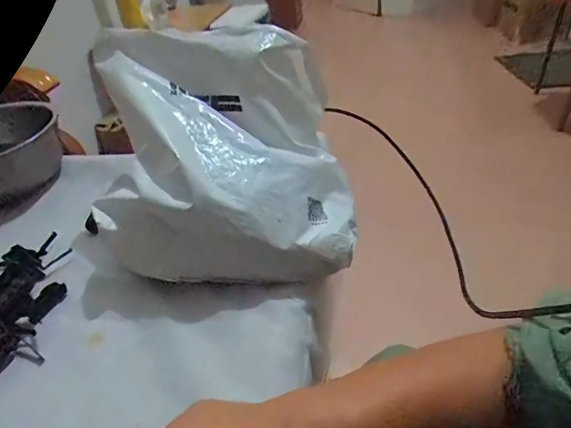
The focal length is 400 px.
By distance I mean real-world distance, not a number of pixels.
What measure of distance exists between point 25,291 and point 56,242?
7.6 centimetres

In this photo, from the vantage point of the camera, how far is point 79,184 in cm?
61.4

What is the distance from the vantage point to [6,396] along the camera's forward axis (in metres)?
0.36

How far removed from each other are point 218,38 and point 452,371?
0.44 meters

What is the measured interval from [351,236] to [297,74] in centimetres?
21.5

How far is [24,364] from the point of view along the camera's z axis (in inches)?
14.96

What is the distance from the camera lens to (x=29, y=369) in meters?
0.38

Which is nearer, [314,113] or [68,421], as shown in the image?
[68,421]

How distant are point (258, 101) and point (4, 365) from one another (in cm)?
37.3

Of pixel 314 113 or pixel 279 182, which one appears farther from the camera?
pixel 314 113

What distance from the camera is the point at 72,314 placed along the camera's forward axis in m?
0.43

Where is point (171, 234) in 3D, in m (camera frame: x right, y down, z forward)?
(-0.115, 0.020, 0.403)

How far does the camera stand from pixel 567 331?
0.25 m

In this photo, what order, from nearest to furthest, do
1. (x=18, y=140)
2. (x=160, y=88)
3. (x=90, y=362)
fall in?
(x=90, y=362) → (x=160, y=88) → (x=18, y=140)

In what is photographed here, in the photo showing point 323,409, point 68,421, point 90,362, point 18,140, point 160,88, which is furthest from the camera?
point 18,140

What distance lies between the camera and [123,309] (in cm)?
42.3

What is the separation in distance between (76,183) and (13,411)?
36.0cm

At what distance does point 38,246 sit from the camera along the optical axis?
1.668 ft

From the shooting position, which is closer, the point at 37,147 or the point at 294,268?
the point at 294,268

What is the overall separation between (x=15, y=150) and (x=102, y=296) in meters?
0.36

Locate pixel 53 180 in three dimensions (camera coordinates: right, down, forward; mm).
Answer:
(-383, -55, 663)

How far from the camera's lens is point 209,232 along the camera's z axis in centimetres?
39.8

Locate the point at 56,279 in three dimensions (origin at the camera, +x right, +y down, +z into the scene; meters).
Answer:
(-0.266, 0.076, 0.465)
